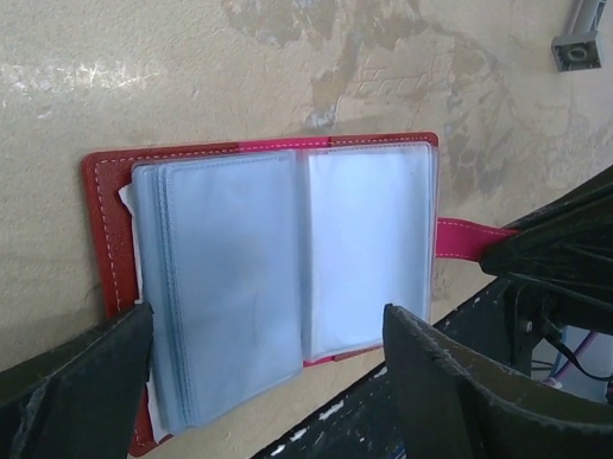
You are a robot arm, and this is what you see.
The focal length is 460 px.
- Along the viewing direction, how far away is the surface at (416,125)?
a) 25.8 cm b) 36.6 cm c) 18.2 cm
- a
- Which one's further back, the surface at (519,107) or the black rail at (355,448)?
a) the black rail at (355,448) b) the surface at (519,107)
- b
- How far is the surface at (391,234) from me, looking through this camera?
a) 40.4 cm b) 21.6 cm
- b
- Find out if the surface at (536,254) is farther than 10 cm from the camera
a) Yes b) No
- a
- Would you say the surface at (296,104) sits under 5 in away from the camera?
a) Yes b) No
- b
